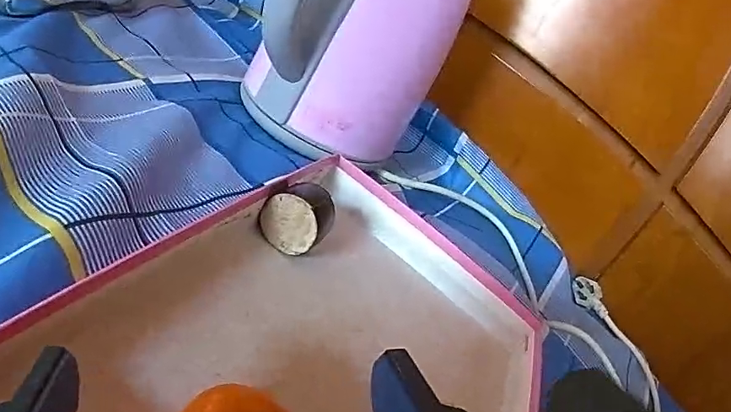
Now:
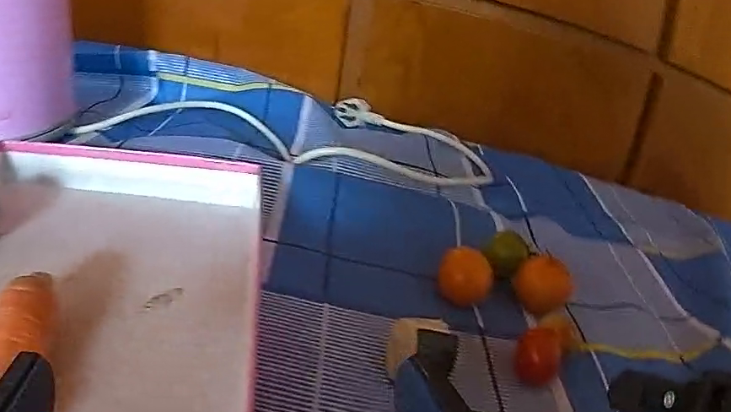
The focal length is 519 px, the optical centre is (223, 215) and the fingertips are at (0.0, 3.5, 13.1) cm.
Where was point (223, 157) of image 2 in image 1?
[503, 286]
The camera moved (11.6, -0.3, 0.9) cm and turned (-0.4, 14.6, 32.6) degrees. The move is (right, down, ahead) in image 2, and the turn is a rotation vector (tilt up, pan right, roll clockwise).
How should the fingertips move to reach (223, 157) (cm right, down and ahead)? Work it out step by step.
Same point in image 1: (503, 286)
Lens distortion: too large to triangulate
Depth ≈ 38.6 cm
Right of the camera = (x − centre x) × depth ÷ focal length = (223 − 223) × 38.6 ÷ 519 = 0.0 cm
Down from the camera = (y − centre y) × depth ÷ focal length = (157 − 215) × 38.6 ÷ 519 = -4.3 cm
From the fingertips = (right, down, depth) − fingertips = (0.0, -4.3, 38.6) − (0.0, 3.5, 13.1) = (0.0, -7.8, 25.5) cm
Between the fingers? no
